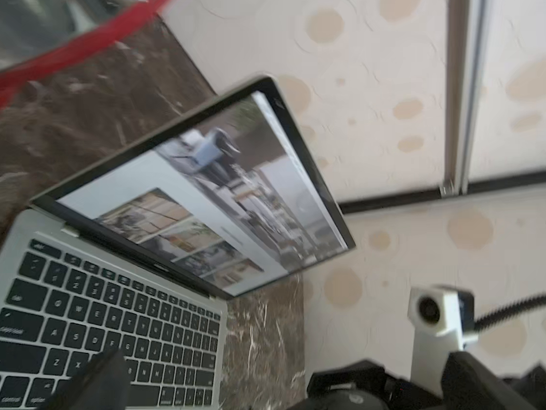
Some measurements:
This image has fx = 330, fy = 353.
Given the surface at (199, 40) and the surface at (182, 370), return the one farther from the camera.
The surface at (199, 40)
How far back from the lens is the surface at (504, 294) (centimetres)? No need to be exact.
74 centimetres
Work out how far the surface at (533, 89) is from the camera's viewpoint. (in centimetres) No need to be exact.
57 centimetres
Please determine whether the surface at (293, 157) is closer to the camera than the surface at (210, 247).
Yes
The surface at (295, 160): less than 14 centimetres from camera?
No
